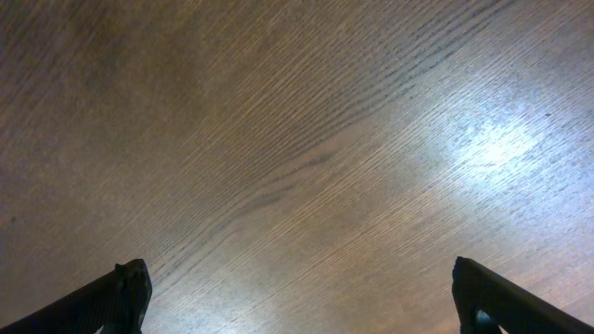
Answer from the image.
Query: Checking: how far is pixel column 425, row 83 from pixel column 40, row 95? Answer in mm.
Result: 270 mm
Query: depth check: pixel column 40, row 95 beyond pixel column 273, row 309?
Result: No
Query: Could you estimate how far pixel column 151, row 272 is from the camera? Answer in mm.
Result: 276 mm
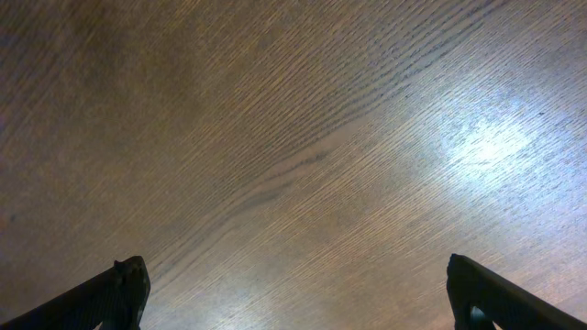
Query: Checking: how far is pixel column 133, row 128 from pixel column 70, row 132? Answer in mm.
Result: 49 mm
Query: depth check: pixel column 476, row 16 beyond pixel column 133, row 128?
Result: No
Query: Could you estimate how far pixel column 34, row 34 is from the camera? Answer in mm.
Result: 195 mm
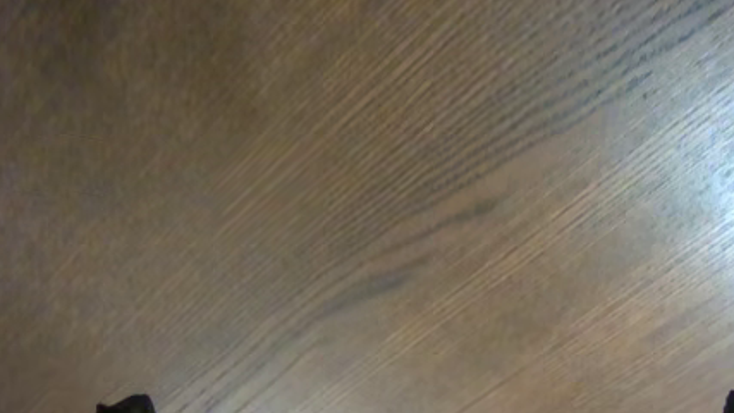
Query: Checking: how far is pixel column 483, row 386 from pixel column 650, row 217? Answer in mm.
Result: 110 mm
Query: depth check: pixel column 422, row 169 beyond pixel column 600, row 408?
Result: No
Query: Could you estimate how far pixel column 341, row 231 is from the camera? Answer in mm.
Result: 237 mm
